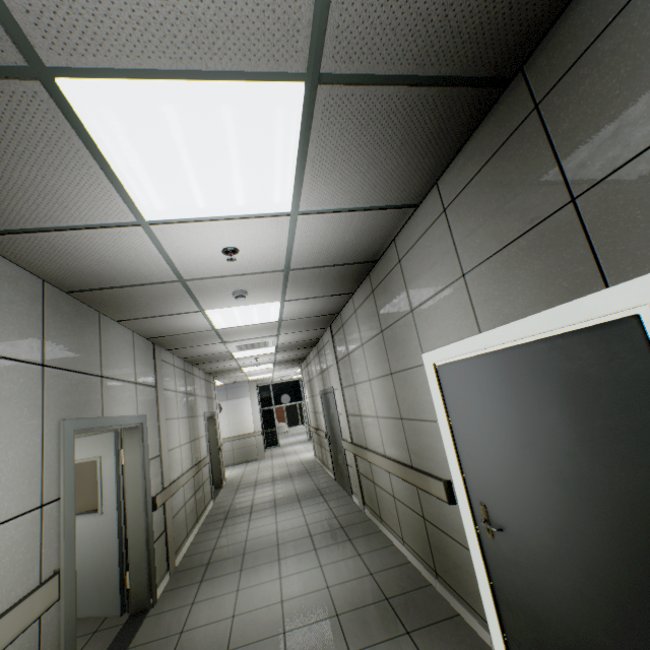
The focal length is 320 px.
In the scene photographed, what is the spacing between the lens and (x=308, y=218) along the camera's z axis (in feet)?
8.00

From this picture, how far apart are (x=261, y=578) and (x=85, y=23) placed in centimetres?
502

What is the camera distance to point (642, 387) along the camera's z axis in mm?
1207

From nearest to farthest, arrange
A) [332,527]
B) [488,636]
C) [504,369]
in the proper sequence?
[504,369], [488,636], [332,527]

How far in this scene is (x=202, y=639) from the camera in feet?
10.1

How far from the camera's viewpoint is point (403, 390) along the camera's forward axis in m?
3.34

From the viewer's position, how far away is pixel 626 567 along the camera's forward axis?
135 cm

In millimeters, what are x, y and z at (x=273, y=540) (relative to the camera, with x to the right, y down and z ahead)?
(-794, 3341, 5031)

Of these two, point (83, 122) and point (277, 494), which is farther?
point (277, 494)

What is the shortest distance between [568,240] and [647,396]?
0.69 metres

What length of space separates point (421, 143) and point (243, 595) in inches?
186

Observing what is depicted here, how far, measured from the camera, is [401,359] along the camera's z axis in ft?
10.8

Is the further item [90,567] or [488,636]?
[90,567]

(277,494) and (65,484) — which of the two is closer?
(65,484)

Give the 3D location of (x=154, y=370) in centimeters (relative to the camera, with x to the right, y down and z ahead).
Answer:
(-264, 70, 504)

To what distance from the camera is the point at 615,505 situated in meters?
1.36

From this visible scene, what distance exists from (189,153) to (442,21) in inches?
49.0

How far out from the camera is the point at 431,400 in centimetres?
281

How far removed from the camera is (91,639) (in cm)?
338

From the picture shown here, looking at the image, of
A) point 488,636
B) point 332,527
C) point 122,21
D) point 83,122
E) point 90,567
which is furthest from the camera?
point 332,527

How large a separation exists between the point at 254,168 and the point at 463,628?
374 centimetres

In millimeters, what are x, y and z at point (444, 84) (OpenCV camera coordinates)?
(566, -1140, 1542)

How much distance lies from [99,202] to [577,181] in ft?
7.91
